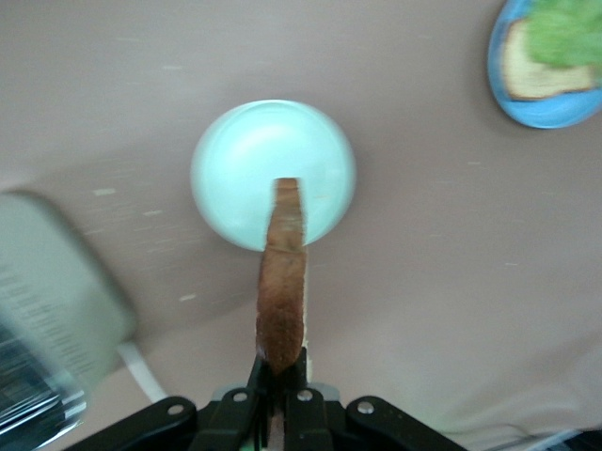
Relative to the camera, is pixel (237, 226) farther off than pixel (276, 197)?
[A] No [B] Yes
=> [B]
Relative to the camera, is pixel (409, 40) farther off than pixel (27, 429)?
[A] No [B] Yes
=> [B]
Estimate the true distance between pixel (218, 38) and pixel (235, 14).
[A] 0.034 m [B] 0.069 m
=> [A]
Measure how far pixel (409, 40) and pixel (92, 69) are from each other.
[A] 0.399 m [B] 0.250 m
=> [A]
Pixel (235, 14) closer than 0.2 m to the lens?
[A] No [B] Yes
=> [A]
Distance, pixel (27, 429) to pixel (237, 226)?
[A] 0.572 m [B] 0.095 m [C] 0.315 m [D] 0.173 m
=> [C]
